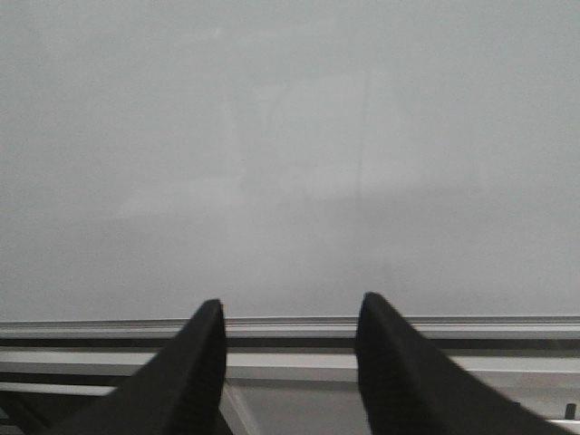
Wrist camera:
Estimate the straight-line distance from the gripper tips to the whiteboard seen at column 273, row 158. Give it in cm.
About 18 centimeters.
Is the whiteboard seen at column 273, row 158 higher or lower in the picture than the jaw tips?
Higher.
